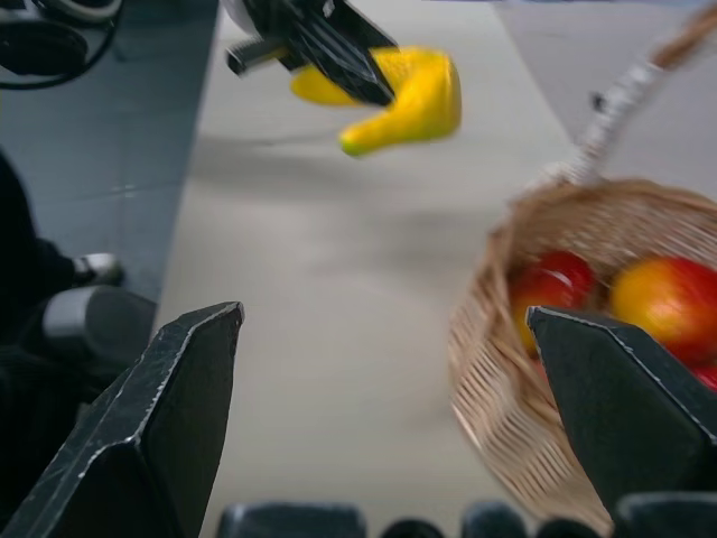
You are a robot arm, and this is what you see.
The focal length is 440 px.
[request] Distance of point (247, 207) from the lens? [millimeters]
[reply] 378 mm
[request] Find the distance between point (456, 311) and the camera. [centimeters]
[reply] 32.9 cm
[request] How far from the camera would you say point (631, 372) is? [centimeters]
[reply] 6.9 cm
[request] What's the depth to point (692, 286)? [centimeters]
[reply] 26.8 cm
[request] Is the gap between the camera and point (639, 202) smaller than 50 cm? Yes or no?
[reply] yes
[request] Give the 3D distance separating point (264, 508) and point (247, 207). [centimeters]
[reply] 34.5 cm
